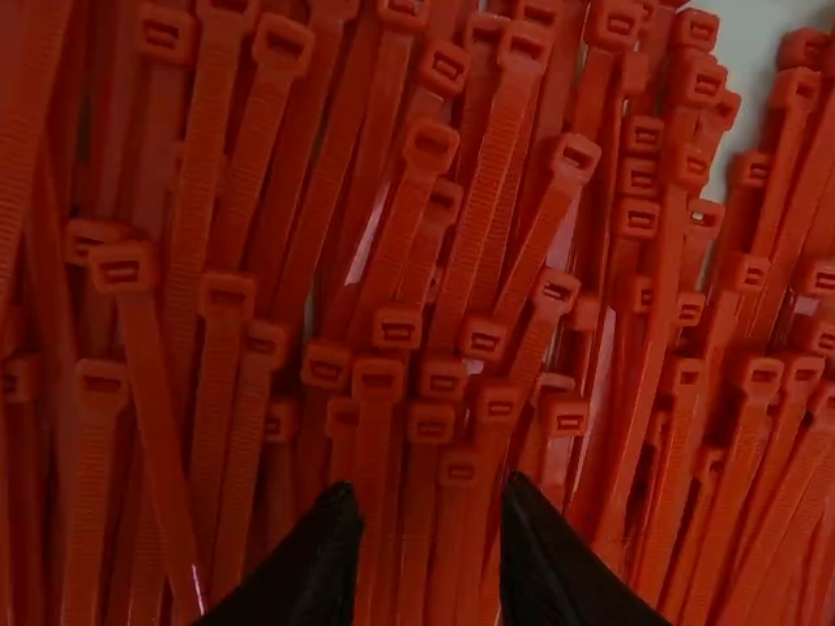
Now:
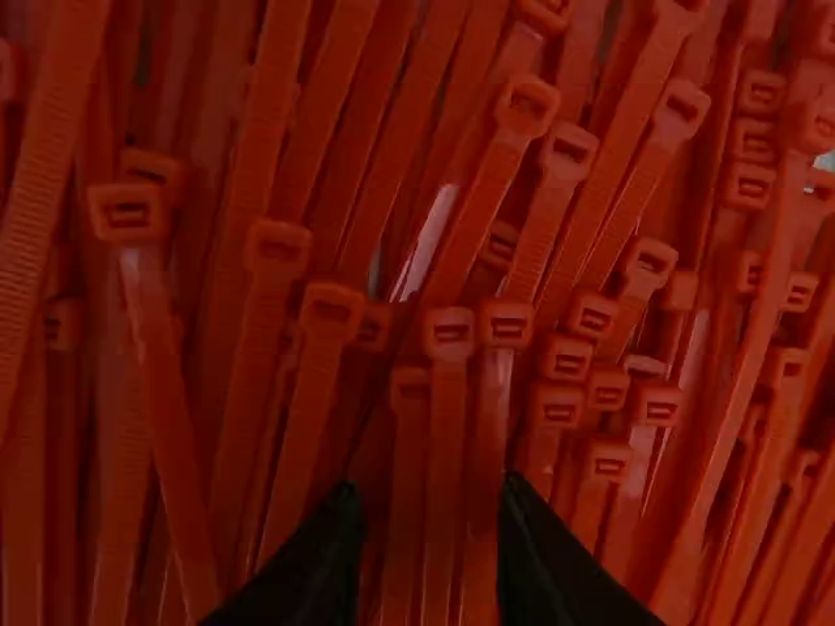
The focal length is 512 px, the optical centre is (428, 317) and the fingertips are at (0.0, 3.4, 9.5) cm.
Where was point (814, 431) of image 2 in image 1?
[717, 430]
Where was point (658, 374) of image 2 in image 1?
[567, 389]
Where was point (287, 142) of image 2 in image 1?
[218, 206]
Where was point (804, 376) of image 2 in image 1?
[702, 382]
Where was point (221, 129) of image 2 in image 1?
[158, 197]
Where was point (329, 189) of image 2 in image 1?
[262, 242]
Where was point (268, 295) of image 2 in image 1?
[220, 336]
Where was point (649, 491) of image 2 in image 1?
[572, 492]
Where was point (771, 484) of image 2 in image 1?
[681, 481]
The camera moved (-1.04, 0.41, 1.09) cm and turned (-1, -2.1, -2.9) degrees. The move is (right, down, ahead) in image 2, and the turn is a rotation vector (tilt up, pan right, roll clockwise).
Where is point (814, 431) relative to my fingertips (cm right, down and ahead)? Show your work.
In image 1: (717, 430)
Lens distortion: small
Corrected for the turn = (717, 430) rotated by (1, 2.1, 2.9) degrees = (735, 438)
Shift in x = 735 − 814 = -79 px
Pixels from centre = 735 − 428 = 307 px
Depth = (focal length × move right − pixels from centre × move ahead) / shift = (512 × (-1.04) − 307 × 1.09) / (-79) = (-532.48 − 334.63) / (-79) = -867.11 / (-79) = 11.0 cm
Right of the camera = (x − centre x) × depth / focal length = (814 − 428) × 11.0 / 512 = 8.3 cm
Down from the camera = (y − centre y) × depth / focal length = (431 − 317) × 11.0 / 512 = 2.4 cm
From the fingertips = (right, down, depth) − fingertips = (8.3, 2.4, 11.0) − (0.0, 3.4, 9.5) = (8.3, -1.0, 1.5) cm
If I closed now, would that point be between the fingertips? no
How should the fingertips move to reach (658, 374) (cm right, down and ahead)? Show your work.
In image 1: (567, 389)
Lens distortion: small
Corrected for the turn = (567, 389) rotated by (1, 2.1, 2.9) degrees = (583, 388)
Shift in x = 583 − 658 = -75 px
Pixels from centre = 583 − 428 = 155 px
Depth = (focal length × move right − pixels from centre × move ahead) / shift = (512 × (-1.04) − 155 × 1.09) / (-75) = (-532.48 − 168.95) / (-75) = -701.43 / (-75) = 9.4 cm
Right of the camera = (x − centre x) × depth / focal length = (658 − 428) × 9.4 / 512 = 4.2 cm
Down from the camera = (y − centre y) × depth / focal length = (374 − 317) × 9.4 / 512 = 1.0 cm
From the fingertips = (right, down, depth) − fingertips = (4.2, 1.0, 9.4) − (0.0, 3.4, 9.5) = (4.2, -2.4, -0.1) cm
If I closed now, would that point be between the fingertips? no
